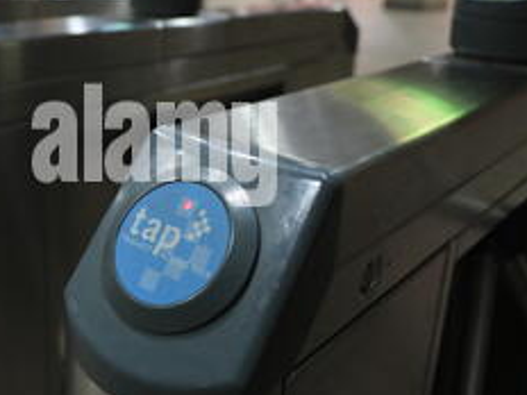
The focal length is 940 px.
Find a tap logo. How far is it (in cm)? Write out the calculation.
Location: (173, 244)
Edges: (135, 298), (210, 189)
Size in the image = sqrt((210 - 135)^2 + (298 - 189)^2) = 132 px
Real size ≈ 10.1 cm
Depth = focal length * real size / size in the image = 940 * 10.1 / 132 = 71.9 cm
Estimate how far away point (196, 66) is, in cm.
155.0
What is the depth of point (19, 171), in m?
1.301
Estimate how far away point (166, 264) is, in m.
0.713
